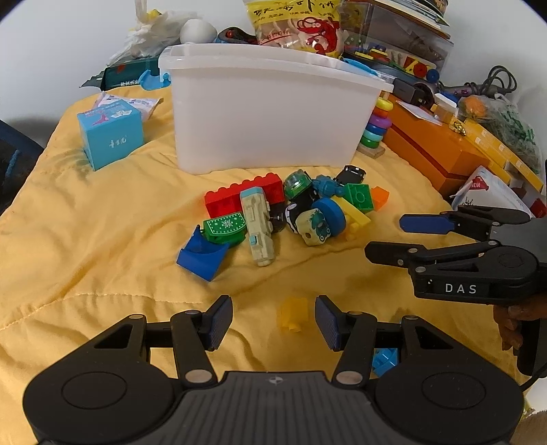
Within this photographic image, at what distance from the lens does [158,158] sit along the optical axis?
28.7cm

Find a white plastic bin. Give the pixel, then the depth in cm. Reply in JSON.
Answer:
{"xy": [267, 113], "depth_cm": 25.0}

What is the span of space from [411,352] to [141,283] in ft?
0.61

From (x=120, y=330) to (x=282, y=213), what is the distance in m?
0.18

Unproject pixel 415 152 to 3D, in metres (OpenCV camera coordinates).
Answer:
(0.257, -0.166, 0.389)

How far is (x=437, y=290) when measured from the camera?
0.13m

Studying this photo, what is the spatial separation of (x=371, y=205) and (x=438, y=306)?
0.445 feet

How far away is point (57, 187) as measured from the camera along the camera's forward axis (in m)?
0.22

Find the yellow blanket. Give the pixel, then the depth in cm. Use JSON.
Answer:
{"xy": [85, 240], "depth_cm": 19.1}

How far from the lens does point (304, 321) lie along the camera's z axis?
0.18 m

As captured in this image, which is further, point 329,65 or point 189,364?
point 329,65

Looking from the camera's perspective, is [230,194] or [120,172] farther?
[120,172]

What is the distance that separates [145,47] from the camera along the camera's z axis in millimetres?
430

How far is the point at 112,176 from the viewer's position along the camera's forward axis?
254 mm

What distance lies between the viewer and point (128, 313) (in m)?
0.16

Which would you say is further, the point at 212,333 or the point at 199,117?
the point at 199,117

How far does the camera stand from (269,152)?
11.60 inches

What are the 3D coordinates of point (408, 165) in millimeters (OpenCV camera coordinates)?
(235, -136, 384)

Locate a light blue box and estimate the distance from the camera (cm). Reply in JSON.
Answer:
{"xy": [109, 134], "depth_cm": 25.6}

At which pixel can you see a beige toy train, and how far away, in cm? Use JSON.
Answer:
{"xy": [258, 229], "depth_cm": 20.9}

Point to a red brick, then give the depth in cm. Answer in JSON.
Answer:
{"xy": [236, 197], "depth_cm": 22.7}

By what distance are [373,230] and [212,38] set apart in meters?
0.62
